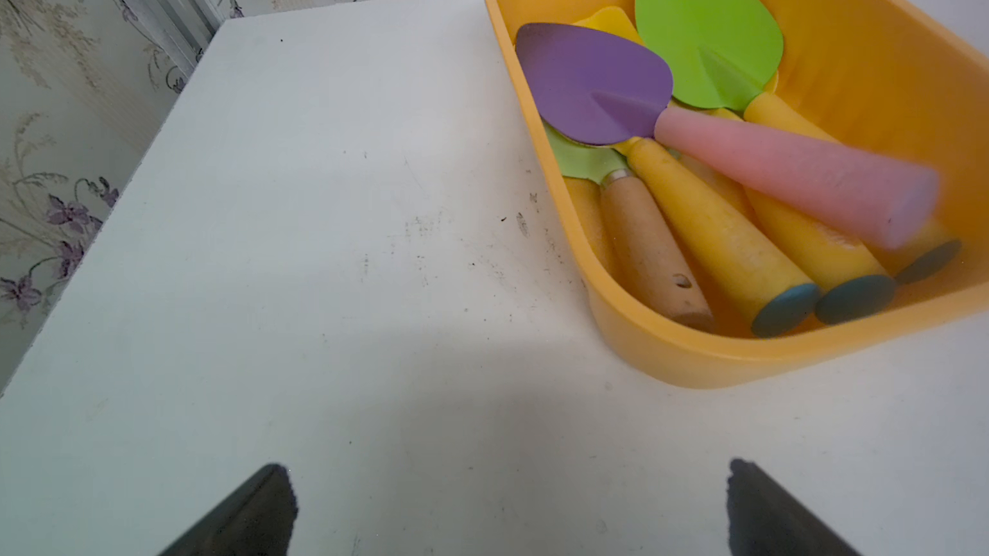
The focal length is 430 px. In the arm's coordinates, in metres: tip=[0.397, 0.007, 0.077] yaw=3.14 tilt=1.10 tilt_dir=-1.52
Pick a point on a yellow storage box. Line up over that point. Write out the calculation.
Yellow storage box: pixel (976, 161)
Where the gripper would land: (542, 519)
Error right in the picture ~ 0.167 m
Error up in the picture ~ 0.099 m
Picture right, in the arm's axes = (cos(yaw), sin(yaw)) = (cos(3.14), sin(3.14)) = (-1.000, 0.002)
Picture up, in the arm's axes = (-sin(yaw), cos(yaw)) = (-0.002, -1.000)
Move = error right * picture right + error up * picture up = 0.167 * (-1.000, 0.002) + 0.099 * (-0.002, -1.000) = (-0.167, -0.099) m
Goal = tip + move = (0.397, 0.007) + (-0.167, -0.099) = (0.230, -0.092) m
Distance to move = sqrt((-0.167)**2 + (-0.099)**2) = 0.194 m
Lined up already (within 0.02 m)? 0.194 >= 0.02, so no
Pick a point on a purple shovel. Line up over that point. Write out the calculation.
Purple shovel: pixel (595, 81)
Where the gripper would land: (542, 519)
Error right in the picture ~ 0.038 m
Error up in the picture ~ 0.191 m
Picture right, in the arm's axes = (cos(yaw), sin(yaw)) = (cos(3.14), sin(3.14)) = (-1.000, 0.002)
Picture up, in the arm's axes = (-sin(yaw), cos(yaw)) = (-0.002, -1.000)
Move = error right * picture right + error up * picture up = 0.038 * (-1.000, 0.002) + 0.191 * (-0.002, -1.000) = (-0.038, -0.191) m
Goal = tip + move = (0.397, 0.007) + (-0.038, -0.191) = (0.359, -0.184) m
Distance to move = sqrt((-0.038)**2 + (-0.191)**2) = 0.195 m
Lined up already (within 0.02 m)? 0.195 >= 0.02, so no
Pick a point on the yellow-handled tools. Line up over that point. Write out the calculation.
Yellow-handled tools: pixel (721, 241)
Where the gripper would land: (542, 519)
Error right in the picture ~ 0.072 m
Error up in the picture ~ 0.078 m
Picture right, in the arm's axes = (cos(yaw), sin(yaw)) = (cos(3.14), sin(3.14)) = (-1.000, 0.002)
Picture up, in the arm's axes = (-sin(yaw), cos(yaw)) = (-0.002, -1.000)
Move = error right * picture right + error up * picture up = 0.072 * (-1.000, 0.002) + 0.078 * (-0.002, -1.000) = (-0.072, -0.078) m
Goal = tip + move = (0.397, 0.007) + (-0.072, -0.078) = (0.325, -0.071) m
Distance to move = sqrt((-0.072)**2 + (-0.078)**2) = 0.106 m
Lined up already (within 0.02 m)? 0.106 >= 0.02, so no
